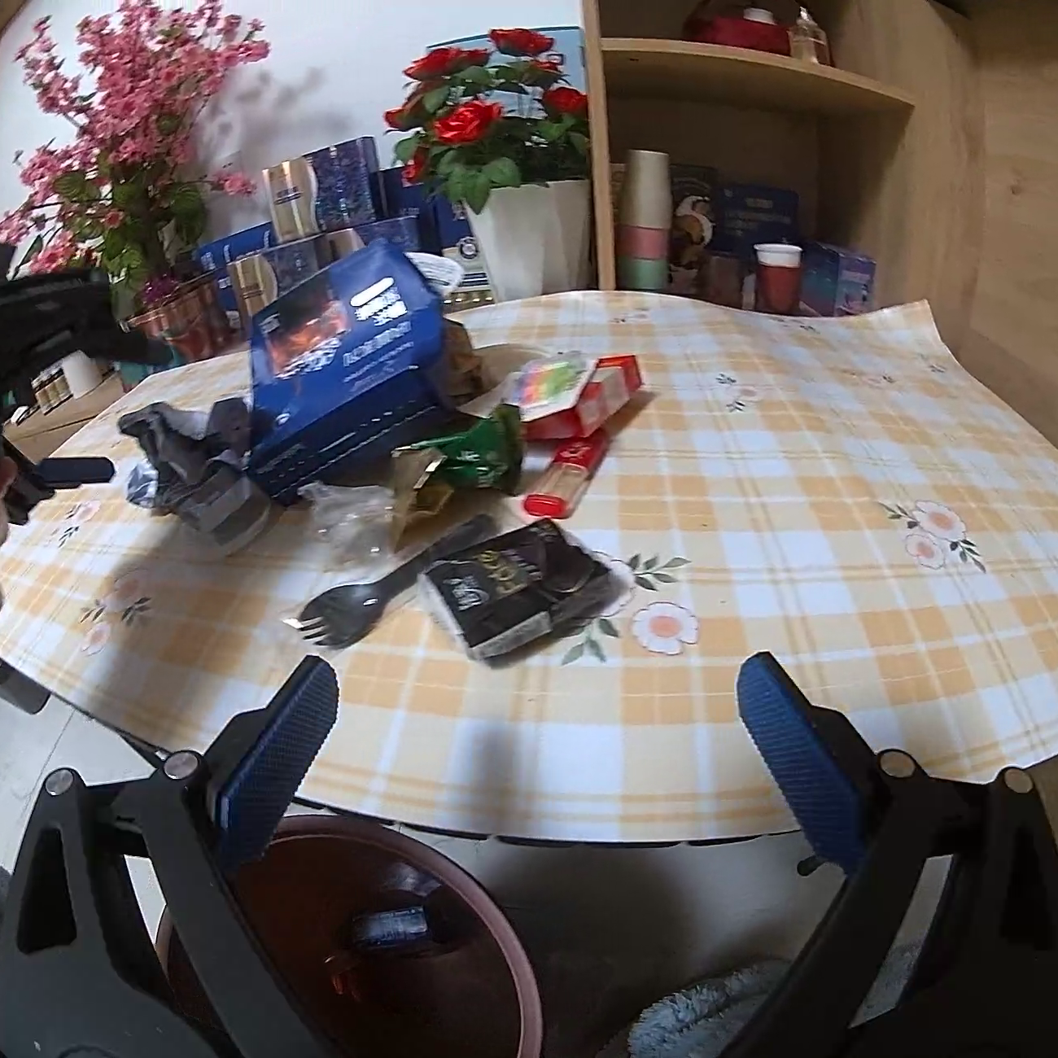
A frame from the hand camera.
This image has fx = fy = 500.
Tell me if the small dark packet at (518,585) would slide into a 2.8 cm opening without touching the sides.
no

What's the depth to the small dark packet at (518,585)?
approximately 0.185 m

